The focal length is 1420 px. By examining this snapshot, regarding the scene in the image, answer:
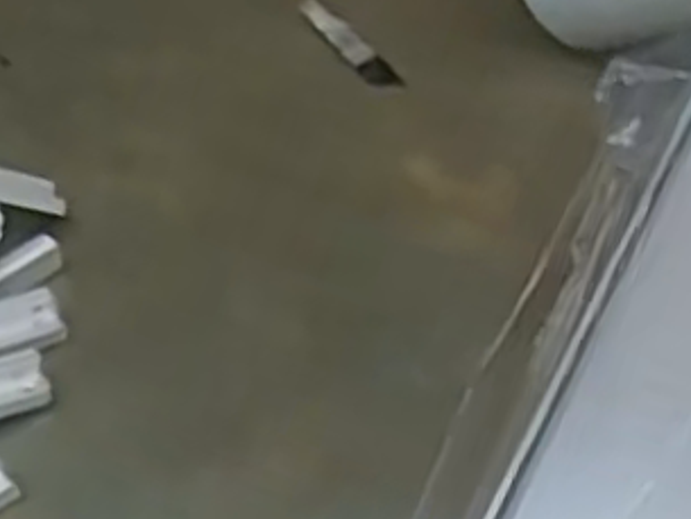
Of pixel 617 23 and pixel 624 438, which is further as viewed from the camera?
pixel 617 23

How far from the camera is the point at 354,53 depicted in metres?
0.81

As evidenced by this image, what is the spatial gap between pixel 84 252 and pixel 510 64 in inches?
10.21

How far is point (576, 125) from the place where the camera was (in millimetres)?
754

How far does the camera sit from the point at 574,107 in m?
0.76

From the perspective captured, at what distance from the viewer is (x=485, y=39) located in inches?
32.02

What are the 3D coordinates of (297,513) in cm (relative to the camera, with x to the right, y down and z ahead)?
(-2.0, 10.5, 58.4)

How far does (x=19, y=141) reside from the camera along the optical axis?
0.77 m

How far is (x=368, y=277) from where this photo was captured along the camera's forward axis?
696 millimetres

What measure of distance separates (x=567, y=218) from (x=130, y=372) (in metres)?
0.23

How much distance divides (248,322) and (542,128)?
0.20m

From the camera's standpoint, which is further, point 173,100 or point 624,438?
point 173,100

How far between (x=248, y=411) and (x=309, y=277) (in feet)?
0.30

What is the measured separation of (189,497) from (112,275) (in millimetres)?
146

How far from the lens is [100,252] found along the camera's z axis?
0.71 meters

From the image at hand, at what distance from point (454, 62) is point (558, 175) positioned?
0.365 ft

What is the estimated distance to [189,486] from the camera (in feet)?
1.96

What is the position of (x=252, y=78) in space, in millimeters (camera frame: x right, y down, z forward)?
(-51, -99, 794)

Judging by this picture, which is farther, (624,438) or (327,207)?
(327,207)

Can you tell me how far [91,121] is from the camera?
774 millimetres

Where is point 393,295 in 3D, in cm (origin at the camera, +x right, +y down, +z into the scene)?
(2.3, 1.8, 68.6)
